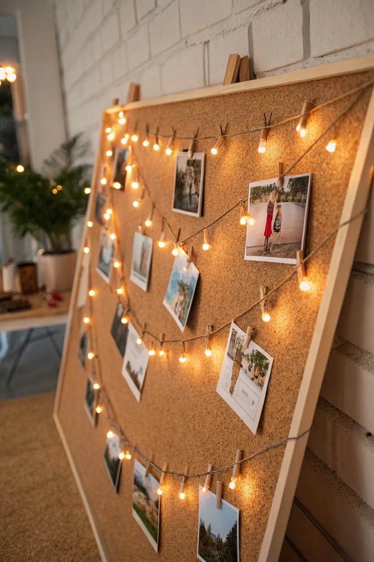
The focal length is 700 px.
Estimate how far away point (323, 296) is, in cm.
91.5
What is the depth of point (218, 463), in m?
1.094
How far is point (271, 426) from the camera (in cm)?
98.5
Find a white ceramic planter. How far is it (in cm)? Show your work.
Location: (57, 270)
Endpoints: (56, 291), (58, 253)
Size in pixels = √((58 - 56)² + (291 - 253)²) = 38 px
Physical size ≈ 13.4 cm
Distance = focal length × physical size / size in pixels = 700 × 13.4 / 38 = 246.8 cm
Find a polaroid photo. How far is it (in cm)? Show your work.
Location: (244, 377)
Endpoints: (232, 322), (254, 433)
Size in pixels = √((254 - 232)² + (433 - 322)²) = 113 px
Physical size ≈ 16.9 cm
Distance = focal length × physical size / size in pixels = 700 × 16.9 / 113 = 104.7 cm
